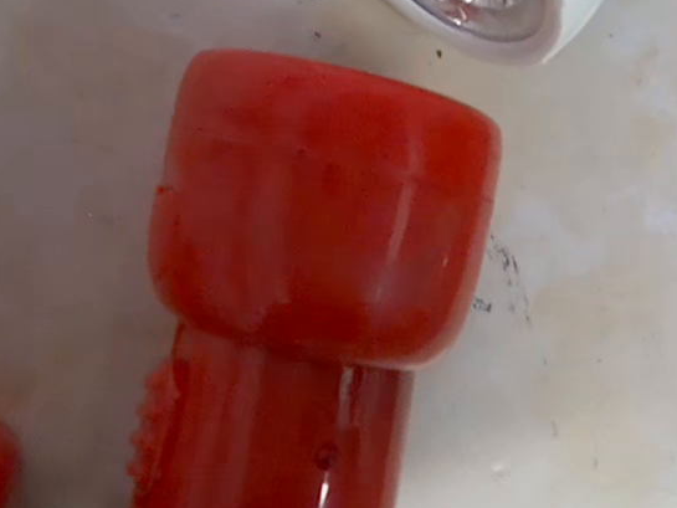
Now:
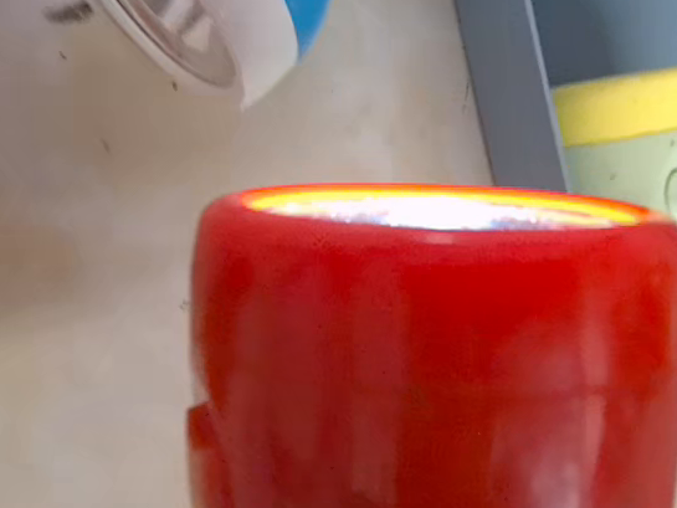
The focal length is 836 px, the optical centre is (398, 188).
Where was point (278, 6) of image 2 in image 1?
out of view
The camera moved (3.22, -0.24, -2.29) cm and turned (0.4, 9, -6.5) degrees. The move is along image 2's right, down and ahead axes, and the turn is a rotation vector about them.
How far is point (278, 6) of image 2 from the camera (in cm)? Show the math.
In image 1: out of view, so can't triangulate
Depth ≈ 13.1 cm
